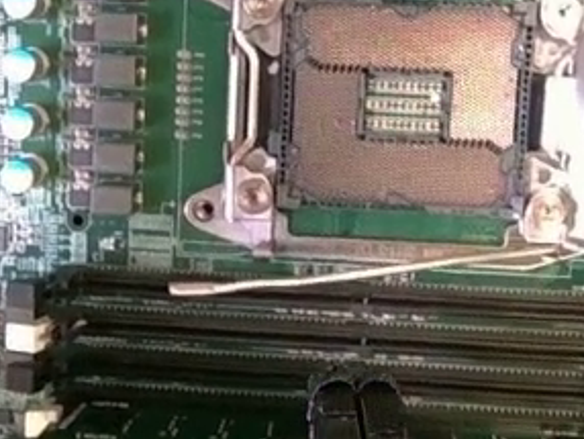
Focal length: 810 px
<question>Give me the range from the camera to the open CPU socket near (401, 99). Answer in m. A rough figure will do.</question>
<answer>0.19</answer>
